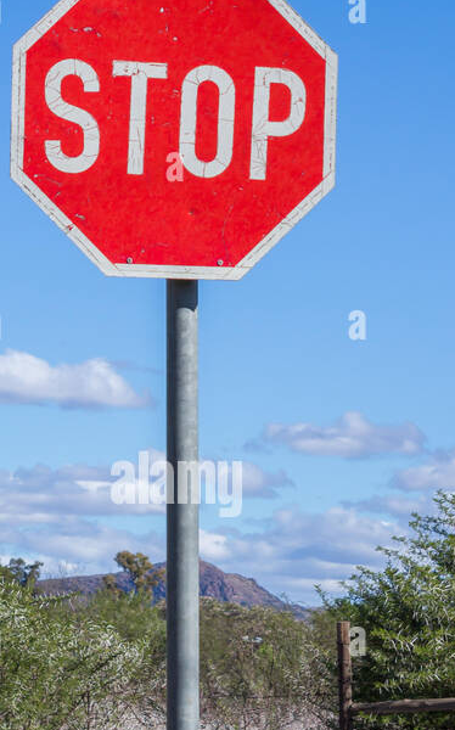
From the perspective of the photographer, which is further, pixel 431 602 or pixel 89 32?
pixel 431 602

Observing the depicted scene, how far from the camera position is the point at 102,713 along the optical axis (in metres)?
15.6

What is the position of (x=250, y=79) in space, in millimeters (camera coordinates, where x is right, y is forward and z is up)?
(65, 4280, 854)

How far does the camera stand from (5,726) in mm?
14881

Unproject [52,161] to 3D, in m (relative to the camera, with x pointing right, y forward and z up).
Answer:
(-0.52, 4.15, 0.60)

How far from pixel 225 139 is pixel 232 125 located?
49 mm

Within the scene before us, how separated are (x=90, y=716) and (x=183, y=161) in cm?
1232

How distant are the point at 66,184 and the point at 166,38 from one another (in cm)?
54

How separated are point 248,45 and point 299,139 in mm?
318

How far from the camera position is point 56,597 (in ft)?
55.5

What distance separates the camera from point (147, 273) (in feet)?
13.6

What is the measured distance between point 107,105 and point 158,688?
13012mm

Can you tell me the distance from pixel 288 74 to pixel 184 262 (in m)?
0.67

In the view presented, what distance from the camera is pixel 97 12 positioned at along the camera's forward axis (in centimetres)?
422

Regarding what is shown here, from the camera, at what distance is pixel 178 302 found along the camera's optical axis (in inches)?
166

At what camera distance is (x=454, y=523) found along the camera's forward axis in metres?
16.1

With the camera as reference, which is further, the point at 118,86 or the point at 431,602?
the point at 431,602

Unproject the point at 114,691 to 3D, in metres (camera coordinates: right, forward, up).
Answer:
(-1.33, 15.85, -3.86)

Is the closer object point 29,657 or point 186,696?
point 186,696

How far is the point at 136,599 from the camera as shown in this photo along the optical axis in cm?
2735

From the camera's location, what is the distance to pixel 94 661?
15746 millimetres
